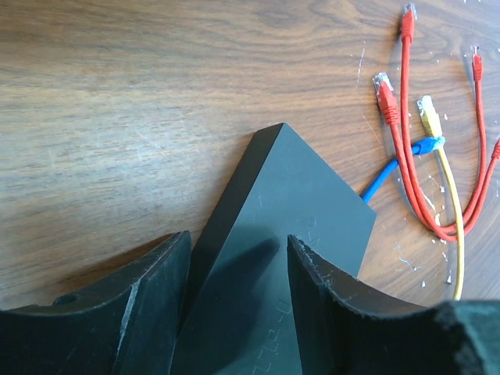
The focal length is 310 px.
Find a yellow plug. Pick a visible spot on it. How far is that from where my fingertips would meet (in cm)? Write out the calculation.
Where the fingertips would meet: at (238, 240), depth ≈ 14.8 cm
Yellow plug: at (430, 117), depth ≈ 29.6 cm
Ahead = object depth − fingertip depth = 29.6 − 14.8 = 14.8 cm
Right of the fingertips ≈ 18.0 cm
Down from the fingertips ≈ -9.5 cm
Straight-line distance = √(ahead² + right² + down²) = √(14.8² + 18.0² + (-9.5)²) = 25.2 cm
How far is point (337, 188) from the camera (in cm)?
18.4
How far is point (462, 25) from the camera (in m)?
0.379
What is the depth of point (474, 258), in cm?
37.4
